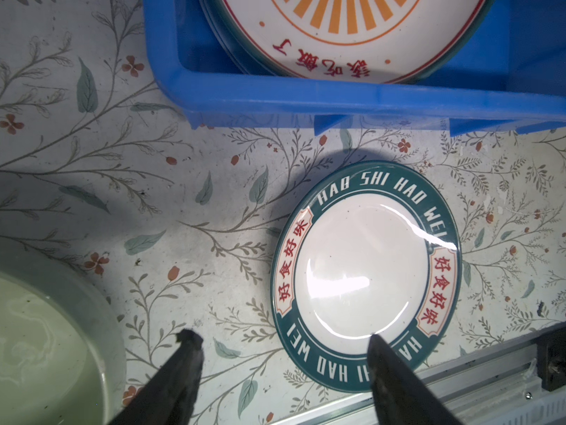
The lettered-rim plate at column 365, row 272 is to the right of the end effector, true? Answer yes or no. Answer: Yes
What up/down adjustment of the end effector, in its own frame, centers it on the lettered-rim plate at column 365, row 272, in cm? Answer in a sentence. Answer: Go 7 cm down.
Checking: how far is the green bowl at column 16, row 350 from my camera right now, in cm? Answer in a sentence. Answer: The green bowl at column 16, row 350 sits about 17 cm away.
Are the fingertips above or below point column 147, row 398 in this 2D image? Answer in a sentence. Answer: In the 2D image, the fingertips are above point column 147, row 398.
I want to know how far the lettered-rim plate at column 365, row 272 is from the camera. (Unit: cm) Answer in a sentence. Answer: It's roughly 24 cm from the lens.
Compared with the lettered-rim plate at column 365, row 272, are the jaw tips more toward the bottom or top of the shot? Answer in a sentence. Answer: The jaw tips are nearer the bottom of the shot than the lettered-rim plate at column 365, row 272.
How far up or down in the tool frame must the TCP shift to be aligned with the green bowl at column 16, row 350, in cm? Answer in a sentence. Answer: It's 7 cm down.
